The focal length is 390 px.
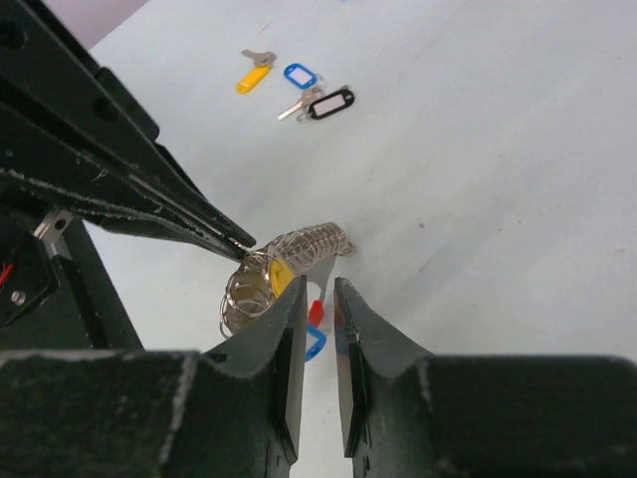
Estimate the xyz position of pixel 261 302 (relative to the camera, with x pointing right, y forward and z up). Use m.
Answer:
(-0.028, 0.175, -0.027)

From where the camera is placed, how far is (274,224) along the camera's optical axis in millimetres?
354

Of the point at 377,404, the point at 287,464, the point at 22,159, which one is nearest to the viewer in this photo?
the point at 377,404

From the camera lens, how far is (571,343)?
24.6cm

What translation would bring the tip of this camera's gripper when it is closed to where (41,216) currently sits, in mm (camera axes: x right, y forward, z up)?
(-133, 34, 29)

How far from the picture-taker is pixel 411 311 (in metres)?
0.286

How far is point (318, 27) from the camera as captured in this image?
1.466 ft

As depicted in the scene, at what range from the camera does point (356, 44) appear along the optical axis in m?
0.417

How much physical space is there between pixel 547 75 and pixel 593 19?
7.0cm

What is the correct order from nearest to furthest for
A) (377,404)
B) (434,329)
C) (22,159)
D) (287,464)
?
1. (377,404)
2. (287,464)
3. (22,159)
4. (434,329)

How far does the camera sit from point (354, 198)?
13.37 inches

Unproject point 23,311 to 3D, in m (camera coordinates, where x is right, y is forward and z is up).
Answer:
(-0.308, 0.396, -0.072)

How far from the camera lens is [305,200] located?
0.355m

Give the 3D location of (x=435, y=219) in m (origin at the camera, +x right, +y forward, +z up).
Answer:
(0.089, 0.309, 0.017)

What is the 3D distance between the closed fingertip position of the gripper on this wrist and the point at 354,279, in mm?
163

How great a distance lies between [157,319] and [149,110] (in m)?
0.274

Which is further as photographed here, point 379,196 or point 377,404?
point 379,196

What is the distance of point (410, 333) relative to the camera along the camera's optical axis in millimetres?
280

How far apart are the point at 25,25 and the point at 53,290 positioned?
0.356 meters

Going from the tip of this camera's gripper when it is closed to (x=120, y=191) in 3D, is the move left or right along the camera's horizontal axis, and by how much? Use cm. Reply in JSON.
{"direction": "left", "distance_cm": 7.7}

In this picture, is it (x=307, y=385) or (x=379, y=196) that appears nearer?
(x=307, y=385)

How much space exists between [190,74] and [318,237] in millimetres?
371

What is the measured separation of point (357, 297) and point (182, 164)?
14.18 inches

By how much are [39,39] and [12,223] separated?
1.328 feet

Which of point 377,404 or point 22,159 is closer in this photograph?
point 377,404

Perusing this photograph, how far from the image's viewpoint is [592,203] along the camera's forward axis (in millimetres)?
277

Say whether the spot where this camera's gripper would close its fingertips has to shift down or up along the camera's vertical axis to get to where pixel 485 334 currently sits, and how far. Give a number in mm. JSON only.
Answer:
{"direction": "down", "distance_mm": 46}
